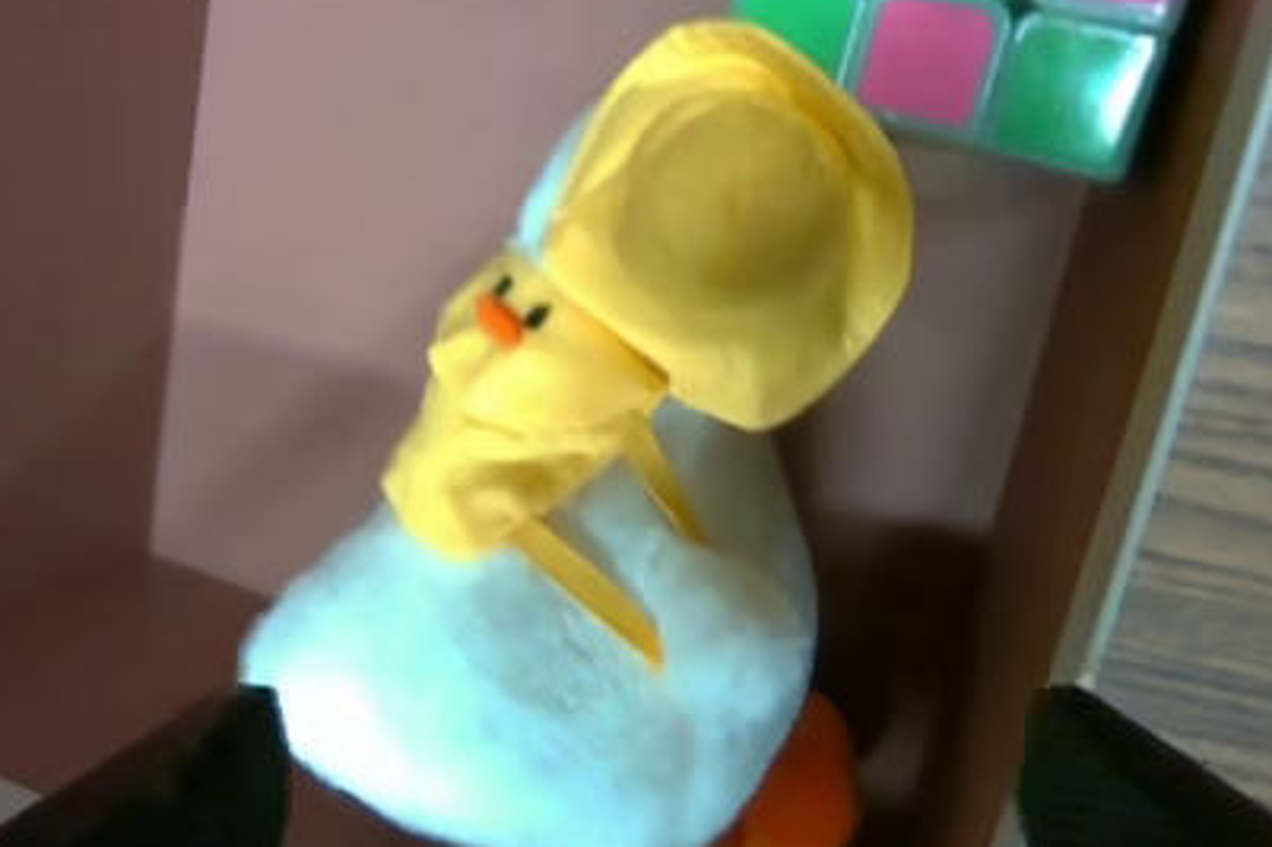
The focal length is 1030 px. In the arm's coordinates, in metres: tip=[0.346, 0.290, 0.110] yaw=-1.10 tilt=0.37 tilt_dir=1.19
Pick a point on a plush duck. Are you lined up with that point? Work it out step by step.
Plush duck: pixel (582, 531)
Going straight down, the gripper lands at: (729, 556)
Error right in the image ≈ -0.021 m
Error up in the image ≈ 0.004 m
Image right, in the arm's axes = (cos(yaw), sin(yaw)) = (cos(-1.10), sin(-1.10)) = (0.454, -0.891)
Image up, in the arm's axes = (-sin(yaw), cos(yaw)) = (0.891, 0.454)
Move = error right * image right + error up * image up = -0.021 * (0.454, -0.891) + 0.004 * (0.891, 0.454) = (-0.006, 0.021) m
New position = tip + move = (0.346, 0.290) + (-0.006, 0.021) = (0.340, 0.311) m
Distance to move = sqrt((-0.006)^2 + 0.021^2) = 0.022 m
Lined up (within 0.02 m)? 0.022 >= 0.02, so no
